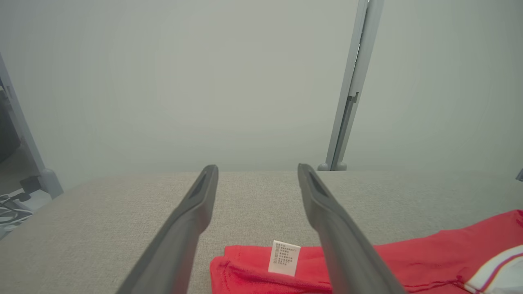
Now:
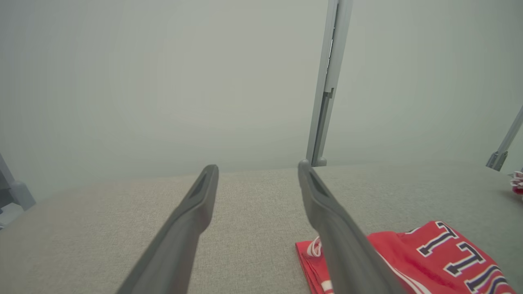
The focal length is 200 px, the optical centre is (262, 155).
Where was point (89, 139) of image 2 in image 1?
[119, 133]
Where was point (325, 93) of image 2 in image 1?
[349, 97]
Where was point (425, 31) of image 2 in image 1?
[456, 37]
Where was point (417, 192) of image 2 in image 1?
[446, 201]
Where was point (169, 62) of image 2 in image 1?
[198, 62]
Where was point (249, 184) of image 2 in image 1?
[273, 183]
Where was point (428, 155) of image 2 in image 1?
[454, 166]
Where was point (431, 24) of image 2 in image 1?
[463, 30]
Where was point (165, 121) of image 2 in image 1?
[190, 119]
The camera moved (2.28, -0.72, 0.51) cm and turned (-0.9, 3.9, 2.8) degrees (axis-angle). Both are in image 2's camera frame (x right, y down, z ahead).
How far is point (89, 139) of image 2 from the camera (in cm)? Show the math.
In image 1: (119, 133)
Lens distortion: too large to triangulate
Depth ~ 57.6 cm
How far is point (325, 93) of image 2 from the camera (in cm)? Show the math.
In image 1: (349, 97)
Lens distortion: small
Without the rotation = (349, 97) rotated by (0.9, -3.9, -2.8) degrees = (331, 91)
Disparity in x = 331 - 325 = 6 px, too small to triangulate
Depth ~ 69.0 cm
